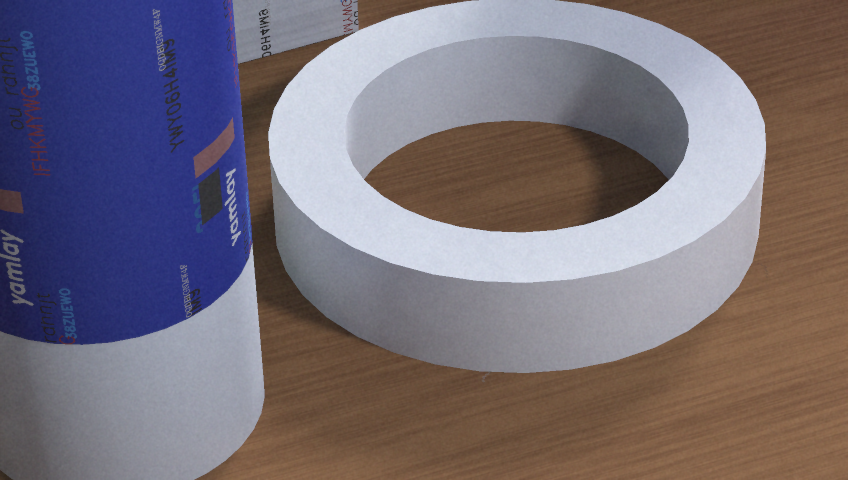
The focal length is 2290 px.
Depth-wise, of pixel (782, 83) and pixel (739, 213), the nearer is pixel (739, 213).
Seen from the camera, of pixel (546, 159) and pixel (26, 42) the further one is pixel (546, 159).
Measured from the camera, pixel (469, 20) is 21.3 inches away.
From where the picture was taken, pixel (75, 324) is about 16.6 inches away.
The depth of pixel (259, 239) is 20.3 inches.
